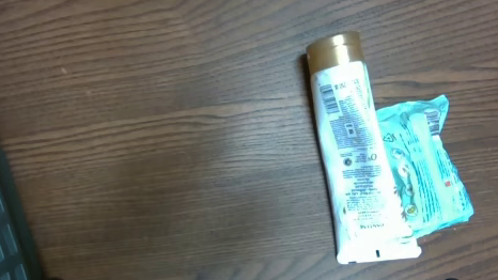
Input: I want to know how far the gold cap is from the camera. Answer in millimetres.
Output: around 293 mm
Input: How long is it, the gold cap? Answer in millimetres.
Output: around 46 mm
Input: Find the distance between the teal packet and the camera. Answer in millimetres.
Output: around 318 mm
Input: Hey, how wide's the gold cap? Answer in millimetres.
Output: around 26 mm
